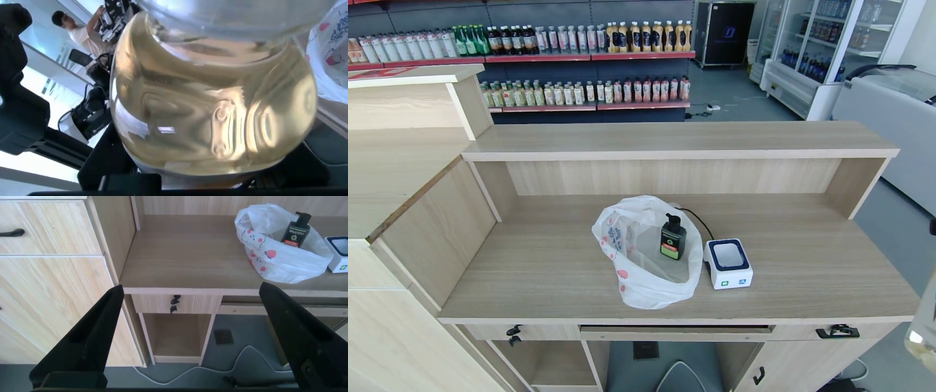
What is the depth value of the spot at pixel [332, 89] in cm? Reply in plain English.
The photo places the spot at pixel [332, 89] at a depth of 43.2 cm.

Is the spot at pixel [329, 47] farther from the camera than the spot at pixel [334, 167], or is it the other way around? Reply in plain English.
From the camera's viewpoint, the farther of the spot at pixel [329, 47] and the spot at pixel [334, 167] is the spot at pixel [334, 167].

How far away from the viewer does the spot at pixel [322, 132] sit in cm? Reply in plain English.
The camera sees the spot at pixel [322, 132] at a depth of 101.8 cm.

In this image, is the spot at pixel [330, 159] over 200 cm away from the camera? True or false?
false

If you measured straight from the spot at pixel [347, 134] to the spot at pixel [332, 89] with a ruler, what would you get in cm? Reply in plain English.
In the real scene, the spot at pixel [347, 134] and the spot at pixel [332, 89] are separated by 12.4 cm, point to point.

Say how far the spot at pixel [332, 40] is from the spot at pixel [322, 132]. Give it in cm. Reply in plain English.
The spot at pixel [332, 40] and the spot at pixel [322, 132] are 74.5 cm apart.

